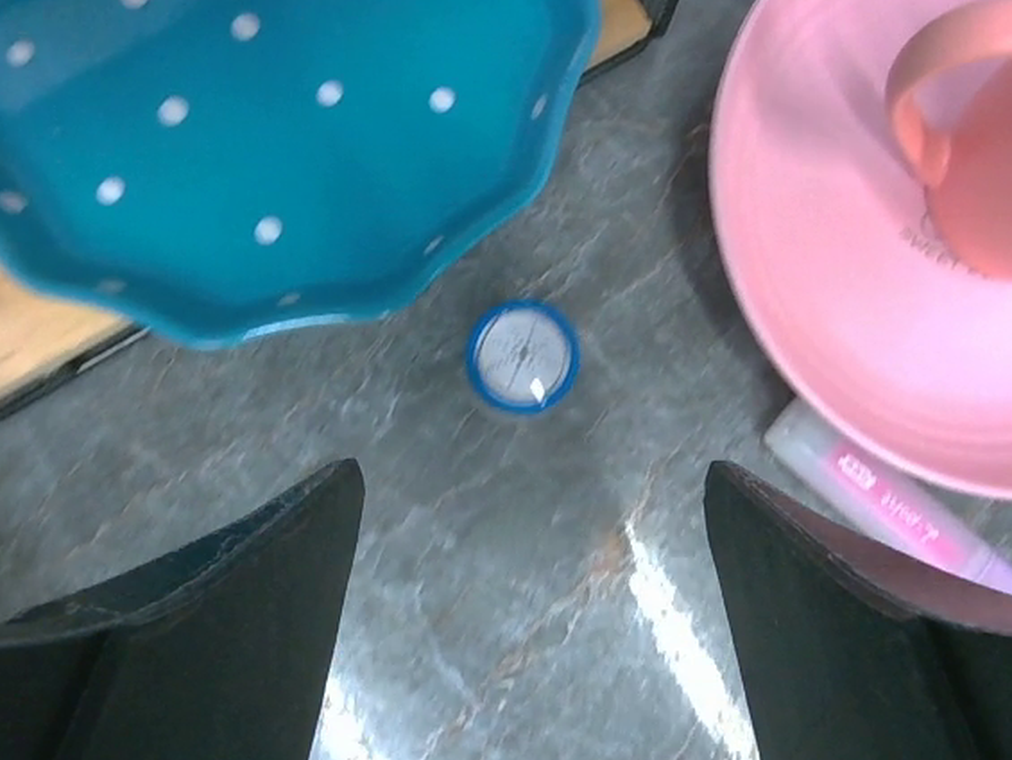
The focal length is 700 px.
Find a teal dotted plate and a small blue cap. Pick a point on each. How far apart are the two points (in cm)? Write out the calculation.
Teal dotted plate: pixel (276, 128), depth ≈ 20.5 cm
Small blue cap: pixel (523, 355), depth ≈ 16.7 cm
Difference across the image ≈ 10.1 cm
Depth difference = 20.5 - 16.7 = 3.8 cm
Straight-line distance = √(difference across the image² + depth difference²) = √(10.1² + 3.8²) = 10.8 cm
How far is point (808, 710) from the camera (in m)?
0.094
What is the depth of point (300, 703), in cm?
11.2
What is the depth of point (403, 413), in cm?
22.7
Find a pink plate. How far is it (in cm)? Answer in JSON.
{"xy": [831, 307], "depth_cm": 22.6}
